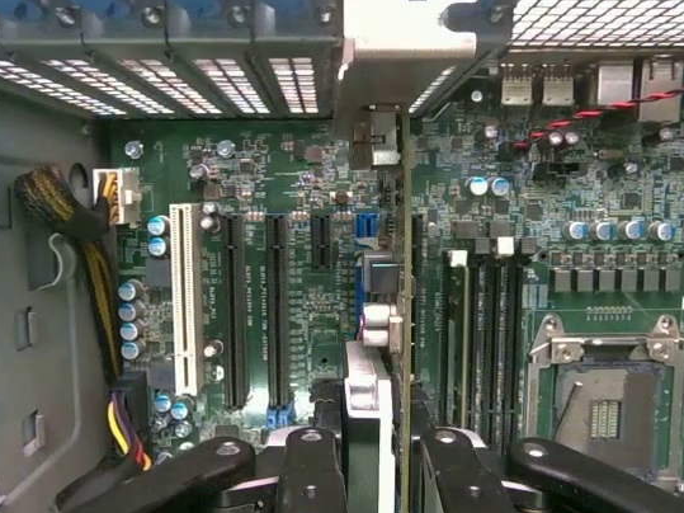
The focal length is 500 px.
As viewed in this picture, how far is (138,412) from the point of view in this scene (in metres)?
0.224

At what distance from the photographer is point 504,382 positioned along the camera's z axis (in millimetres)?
239

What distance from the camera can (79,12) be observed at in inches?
4.53

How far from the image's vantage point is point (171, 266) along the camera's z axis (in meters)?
0.218

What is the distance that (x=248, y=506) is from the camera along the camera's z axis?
0.310 feet

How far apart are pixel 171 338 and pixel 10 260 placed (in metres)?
0.084

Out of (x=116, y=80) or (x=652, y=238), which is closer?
(x=116, y=80)

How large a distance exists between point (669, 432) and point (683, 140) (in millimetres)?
141

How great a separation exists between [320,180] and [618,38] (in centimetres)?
13.0

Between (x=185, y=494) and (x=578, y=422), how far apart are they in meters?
0.212

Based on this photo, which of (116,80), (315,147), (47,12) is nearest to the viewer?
(47,12)

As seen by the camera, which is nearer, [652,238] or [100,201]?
[100,201]

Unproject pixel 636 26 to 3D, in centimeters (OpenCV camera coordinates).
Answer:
(10.0, -7.9, 16.8)

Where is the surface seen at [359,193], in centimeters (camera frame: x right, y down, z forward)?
(0.8, -2.9, 23.0)

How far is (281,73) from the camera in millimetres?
148

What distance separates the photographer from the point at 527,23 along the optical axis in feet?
0.545

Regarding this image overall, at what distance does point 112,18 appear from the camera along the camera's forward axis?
115mm

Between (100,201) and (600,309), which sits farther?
(600,309)

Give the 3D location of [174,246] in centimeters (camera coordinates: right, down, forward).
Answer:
(-7.3, -0.4, 21.7)

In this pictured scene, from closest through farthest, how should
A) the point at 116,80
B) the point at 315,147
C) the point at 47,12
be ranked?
the point at 47,12 < the point at 116,80 < the point at 315,147

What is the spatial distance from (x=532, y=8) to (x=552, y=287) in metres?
0.128

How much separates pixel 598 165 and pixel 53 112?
235 millimetres

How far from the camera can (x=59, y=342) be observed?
19.6 centimetres
